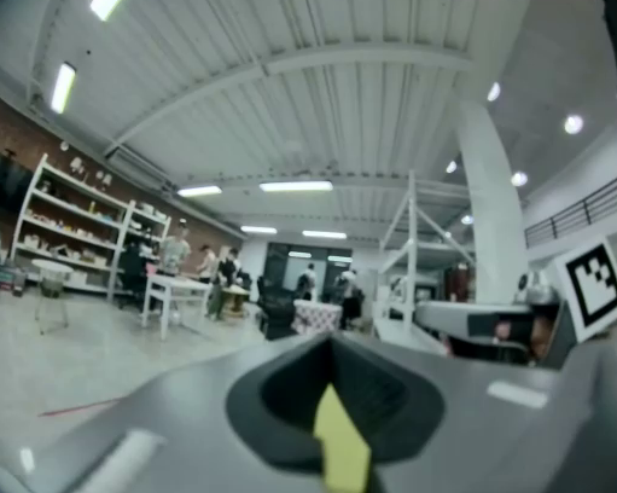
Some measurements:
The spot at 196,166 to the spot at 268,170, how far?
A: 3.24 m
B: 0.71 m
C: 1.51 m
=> C
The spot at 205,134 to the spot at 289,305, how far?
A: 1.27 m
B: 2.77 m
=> B
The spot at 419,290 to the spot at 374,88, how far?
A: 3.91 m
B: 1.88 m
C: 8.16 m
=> B
